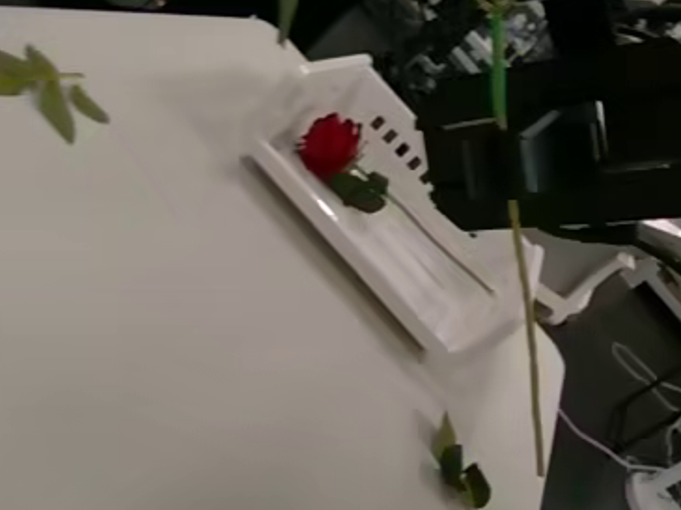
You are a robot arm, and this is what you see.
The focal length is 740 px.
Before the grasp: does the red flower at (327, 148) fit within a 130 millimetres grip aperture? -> yes
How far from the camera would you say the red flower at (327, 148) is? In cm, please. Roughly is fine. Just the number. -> 88
